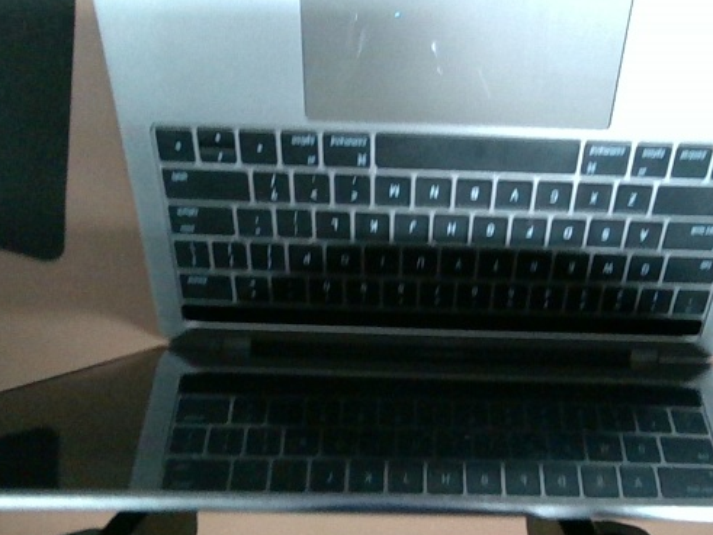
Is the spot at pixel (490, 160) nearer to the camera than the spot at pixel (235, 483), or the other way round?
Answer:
the spot at pixel (235, 483)
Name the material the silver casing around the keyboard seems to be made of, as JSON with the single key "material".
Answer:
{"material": "metal"}
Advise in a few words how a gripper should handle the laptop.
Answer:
Gently, without pressing on the screen.
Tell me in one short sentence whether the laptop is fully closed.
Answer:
No, the laptop is open.
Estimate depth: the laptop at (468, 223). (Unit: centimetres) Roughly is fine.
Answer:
around 27 centimetres
